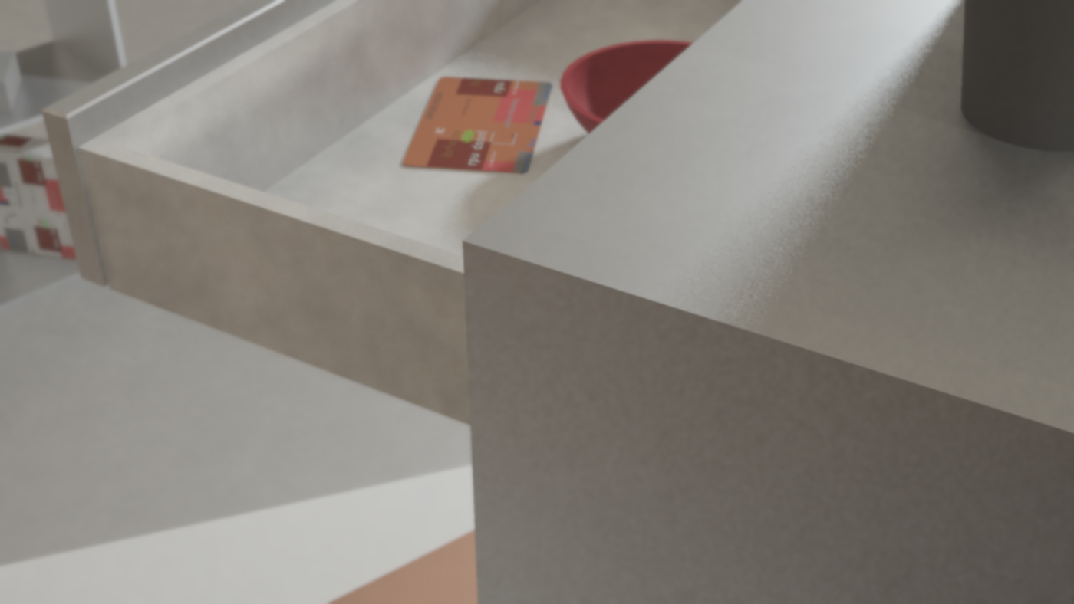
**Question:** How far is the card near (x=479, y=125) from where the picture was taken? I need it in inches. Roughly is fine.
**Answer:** 24in

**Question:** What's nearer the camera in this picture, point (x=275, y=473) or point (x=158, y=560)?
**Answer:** point (x=158, y=560)

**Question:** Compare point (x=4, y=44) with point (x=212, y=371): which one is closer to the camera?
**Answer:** point (x=212, y=371)

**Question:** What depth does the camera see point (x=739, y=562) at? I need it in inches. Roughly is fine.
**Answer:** 15in

